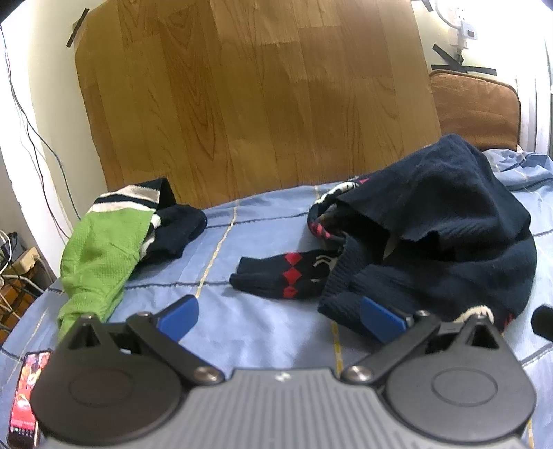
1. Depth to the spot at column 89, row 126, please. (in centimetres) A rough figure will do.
45
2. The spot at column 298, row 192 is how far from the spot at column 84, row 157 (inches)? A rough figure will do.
21
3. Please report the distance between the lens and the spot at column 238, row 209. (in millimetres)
480
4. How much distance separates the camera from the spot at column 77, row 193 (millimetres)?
528
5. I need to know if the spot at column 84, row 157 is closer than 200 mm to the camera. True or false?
False
